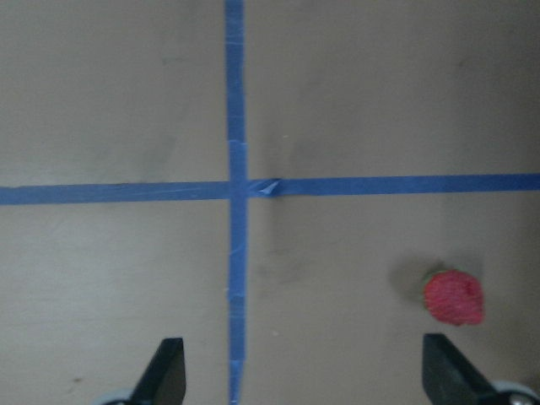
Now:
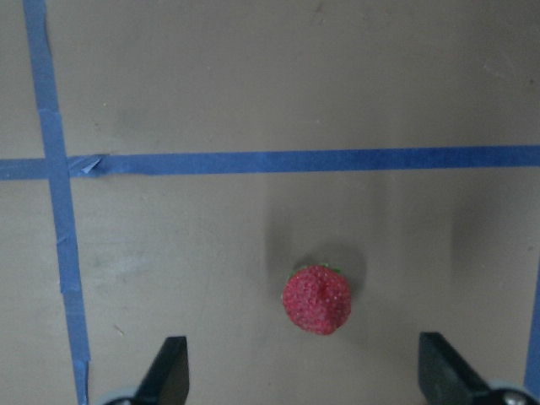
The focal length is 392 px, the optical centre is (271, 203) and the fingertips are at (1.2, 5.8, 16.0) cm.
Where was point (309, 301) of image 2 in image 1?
[459, 297]
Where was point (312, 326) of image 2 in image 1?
[464, 318]
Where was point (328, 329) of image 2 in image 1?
[480, 319]
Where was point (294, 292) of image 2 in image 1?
[439, 291]
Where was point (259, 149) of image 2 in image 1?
[406, 174]
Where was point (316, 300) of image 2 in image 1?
[466, 297]
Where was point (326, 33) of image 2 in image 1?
[467, 82]
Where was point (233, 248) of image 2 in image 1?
[378, 256]
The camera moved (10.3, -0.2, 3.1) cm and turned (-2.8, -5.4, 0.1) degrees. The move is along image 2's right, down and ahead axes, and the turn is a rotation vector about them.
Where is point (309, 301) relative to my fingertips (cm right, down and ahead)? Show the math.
In image 1: (459, 297)
Lens distortion: small
Without the rotation = (459, 297) rotated by (2.8, 5.4, -0.1) degrees = (505, 281)
Shift in x = 505 - 309 = 196 px
Pixels from centre = 505 - 271 = 234 px
Depth = (focal length * move right - pixels from centre * move ahead) / shift = (392 * 10.3 - 234 * 3.1) / 196 = (4037.6 - 725.4) / 196 = 3312.2 / 196 = 16.9 cm
Right of the camera = (x - centre x) * depth / focal length = (309 - 271) * 16.9 / 392 = 1.6 cm
Down from the camera = (y - centre y) * depth / focal length = (301 - 203) * 16.9 / 392 = 4.2 cm
Offset = (right, down, depth) - fingertips = (1.6, 4.2, 16.9) - (1.2, 5.8, 16.0) = (0.4, -1.6, 0.9) cm
Would the fingertips close on that exact spot? maybe
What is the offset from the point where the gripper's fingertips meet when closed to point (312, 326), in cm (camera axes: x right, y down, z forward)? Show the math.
In image 1: (464, 318)
Lens distortion: small
Without the rotation = (464, 318) rotated by (2.8, 5.4, -0.1) degrees = (509, 303)
Shift in x = 509 - 312 = 197 px
Pixels from centre = 509 - 271 = 238 px
Depth = (focal length * move right - pixels from centre * move ahead) / shift = (392 * 10.3 - 238 * 3.1) / 197 = (4037.6 - 737.8) / 197 = 3299.8 / 197 = 16.8 cm
Right of the camera = (x - centre x) * depth / focal length = (312 - 271) * 16.8 / 392 = 1.8 cm
Down from the camera = (y - centre y) * depth / focal length = (326 - 203) * 16.8 / 392 = 5.3 cm
Offset = (right, down, depth) - fingertips = (1.8, 5.3, 16.8) - (1.2, 5.8, 16.0) = (0.6, -0.5, 0.8) cm
Would the fingertips close on that exact spot? maybe
